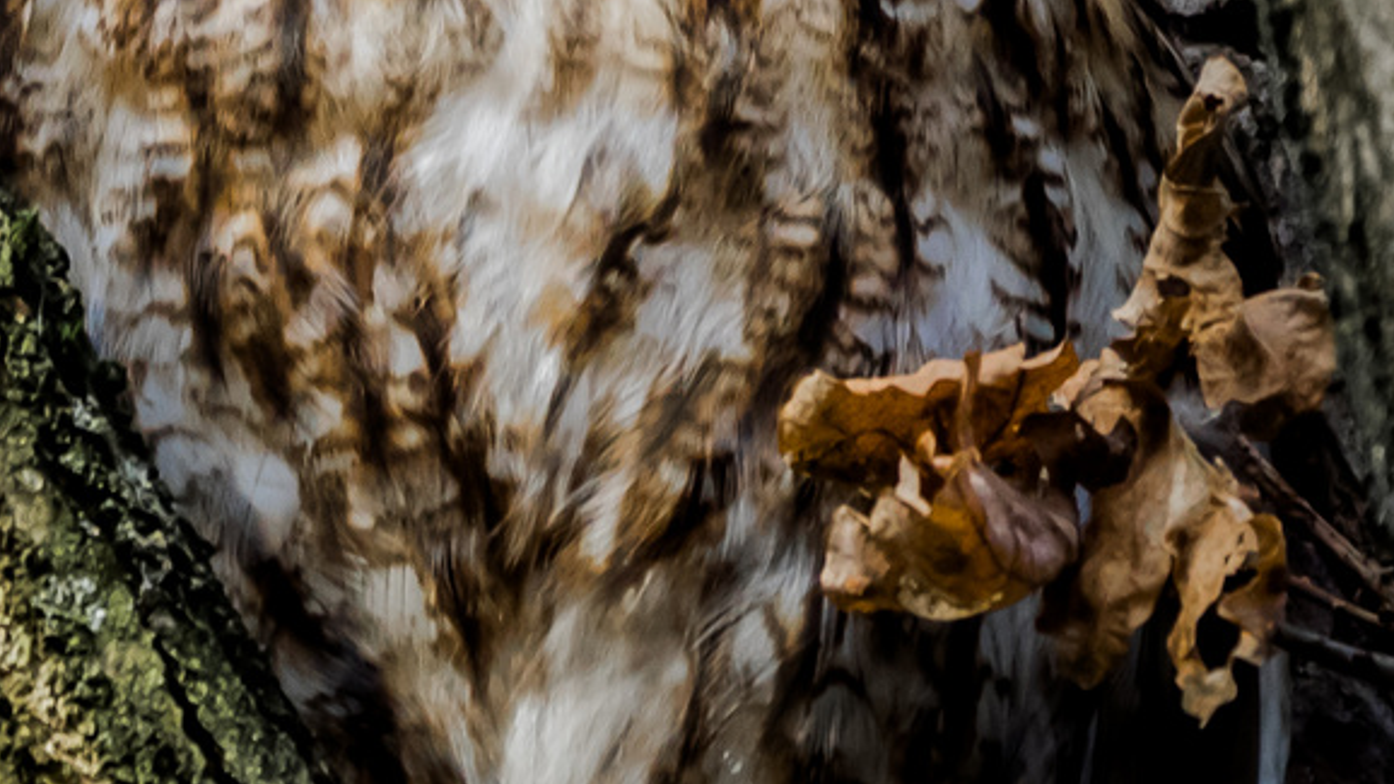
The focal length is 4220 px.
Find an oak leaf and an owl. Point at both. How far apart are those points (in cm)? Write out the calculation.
Oak leaf: pixel (1093, 440), depth ~ 54.3 cm
Owl: pixel (565, 211), depth ~ 59.2 cm
Gap in the image plane ~ 7.6 cm
Depth gap = 59.2 - 54.3 = 4.9 cm
Total distance = sqrt(gap in the image plane**2 + depth gap**2) = sqrt(7.6**2 + 4.9**2) = 9.0 cm
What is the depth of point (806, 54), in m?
0.602
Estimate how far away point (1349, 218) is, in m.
0.438
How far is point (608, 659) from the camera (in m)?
0.597
